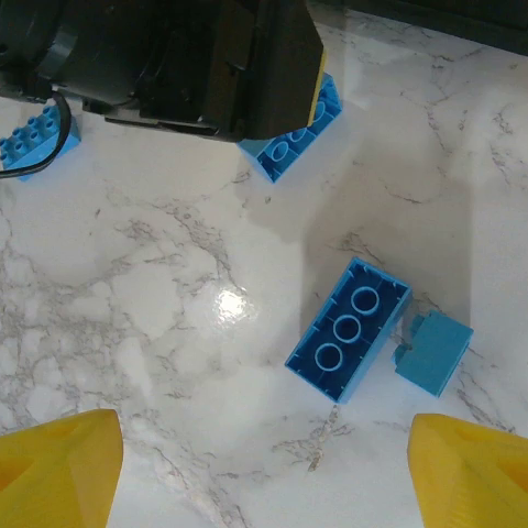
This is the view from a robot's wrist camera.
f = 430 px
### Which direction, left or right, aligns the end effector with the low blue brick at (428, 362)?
Right

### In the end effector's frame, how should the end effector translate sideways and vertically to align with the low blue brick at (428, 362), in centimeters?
Right: 6.7 cm and down: 3.8 cm

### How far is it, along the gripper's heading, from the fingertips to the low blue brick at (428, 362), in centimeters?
7.6 cm

